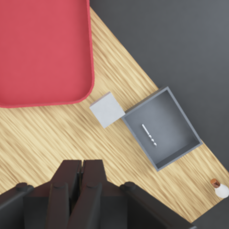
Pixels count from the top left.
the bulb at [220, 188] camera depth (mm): 466
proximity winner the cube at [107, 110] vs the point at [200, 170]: cube at [107, 110]
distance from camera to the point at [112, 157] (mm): 465
